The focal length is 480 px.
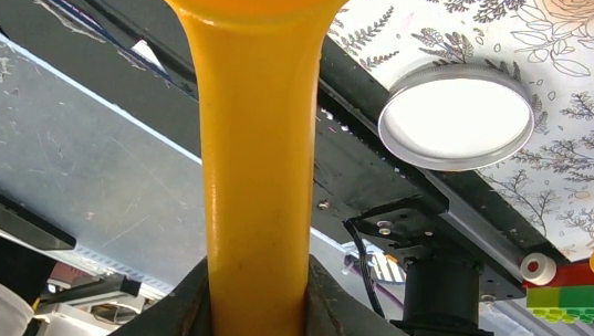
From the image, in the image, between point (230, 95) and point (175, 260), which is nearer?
point (230, 95)

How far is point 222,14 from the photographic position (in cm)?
8.1

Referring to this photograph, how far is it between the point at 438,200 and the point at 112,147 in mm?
268

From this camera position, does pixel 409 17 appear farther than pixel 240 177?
Yes

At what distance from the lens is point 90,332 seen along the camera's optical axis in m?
0.885

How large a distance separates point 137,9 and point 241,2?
0.700ft

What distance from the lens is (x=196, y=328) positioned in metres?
0.083

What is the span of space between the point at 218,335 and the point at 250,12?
0.231 feet

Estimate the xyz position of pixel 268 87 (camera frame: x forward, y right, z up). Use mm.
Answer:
(87, -5, 14)

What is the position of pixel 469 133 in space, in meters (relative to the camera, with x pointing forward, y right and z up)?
(0.303, 0.105, 0.021)

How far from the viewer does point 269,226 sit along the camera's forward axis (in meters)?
0.097

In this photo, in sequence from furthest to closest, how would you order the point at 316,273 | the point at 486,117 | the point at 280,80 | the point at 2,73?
the point at 2,73 → the point at 486,117 → the point at 316,273 → the point at 280,80

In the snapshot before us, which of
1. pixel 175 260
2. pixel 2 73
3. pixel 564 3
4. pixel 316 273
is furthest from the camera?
pixel 175 260

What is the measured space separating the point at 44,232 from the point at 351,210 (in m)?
0.394

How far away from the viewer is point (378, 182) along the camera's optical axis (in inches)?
14.62

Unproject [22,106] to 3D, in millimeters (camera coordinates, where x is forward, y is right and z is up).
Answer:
(364, -216, 49)

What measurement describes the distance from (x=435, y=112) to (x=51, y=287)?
0.922m

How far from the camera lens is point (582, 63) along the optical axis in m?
0.251

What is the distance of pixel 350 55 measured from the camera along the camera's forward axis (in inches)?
10.72

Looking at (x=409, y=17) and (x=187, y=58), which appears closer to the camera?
(x=409, y=17)

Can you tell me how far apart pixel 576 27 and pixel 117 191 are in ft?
1.281

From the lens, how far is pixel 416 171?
0.371 m

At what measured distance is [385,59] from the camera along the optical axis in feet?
0.885
